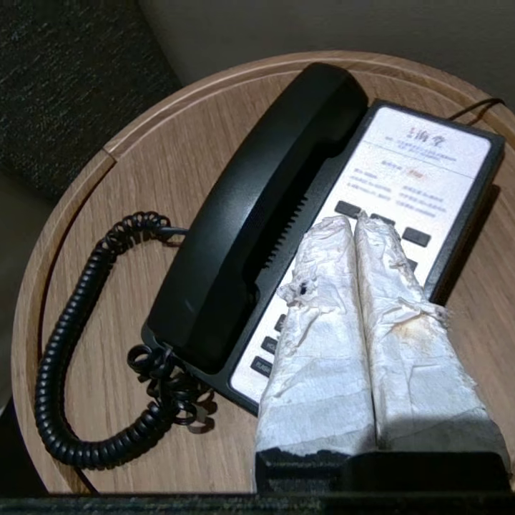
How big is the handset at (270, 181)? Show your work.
Real span ≈ 19.6 cm
Edges: (174, 353), (335, 67)
Span in pixels = √((335 − 174)² + (353 − 67)²) = 328 px
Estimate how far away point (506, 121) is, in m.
0.334
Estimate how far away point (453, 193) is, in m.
0.264
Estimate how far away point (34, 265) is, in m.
0.349
